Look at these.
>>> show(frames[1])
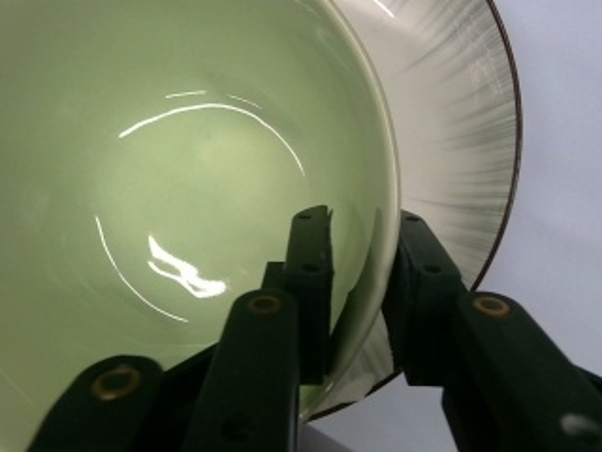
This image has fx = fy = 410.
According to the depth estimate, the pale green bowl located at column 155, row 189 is 143 millimetres from the camera.
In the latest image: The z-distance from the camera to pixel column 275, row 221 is 137 millimetres.
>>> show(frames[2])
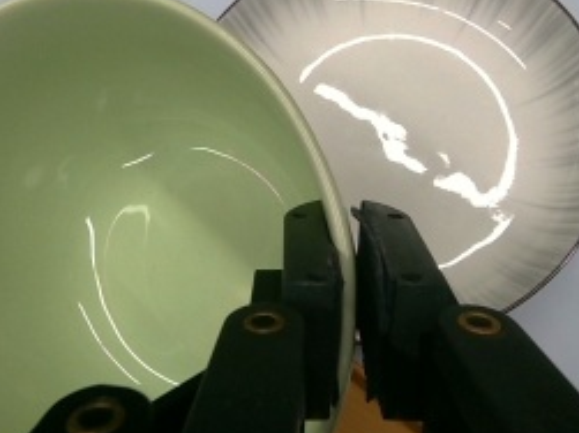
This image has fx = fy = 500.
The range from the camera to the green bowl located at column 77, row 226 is 152 millimetres.
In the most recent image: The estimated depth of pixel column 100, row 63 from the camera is 109 millimetres.
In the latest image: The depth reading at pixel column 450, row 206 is 218 millimetres.
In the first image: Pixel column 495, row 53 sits 119 millimetres from the camera.
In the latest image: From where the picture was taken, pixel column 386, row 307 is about 78 millimetres away.
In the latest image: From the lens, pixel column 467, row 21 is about 232 millimetres away.
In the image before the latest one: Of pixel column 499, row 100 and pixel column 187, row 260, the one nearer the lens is pixel column 499, row 100.
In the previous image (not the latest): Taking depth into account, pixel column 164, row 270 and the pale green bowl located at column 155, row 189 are 28 millimetres apart.
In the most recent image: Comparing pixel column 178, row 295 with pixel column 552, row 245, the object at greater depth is pixel column 552, row 245.
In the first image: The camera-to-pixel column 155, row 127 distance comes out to 142 millimetres.
